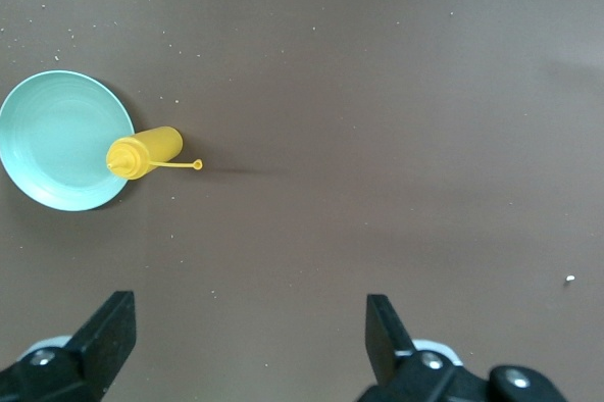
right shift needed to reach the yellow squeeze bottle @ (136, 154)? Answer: No.
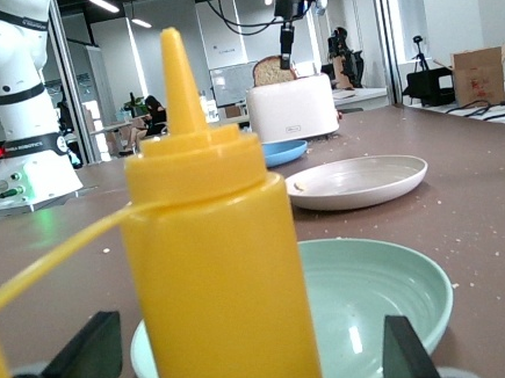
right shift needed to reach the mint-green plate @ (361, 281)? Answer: Yes.
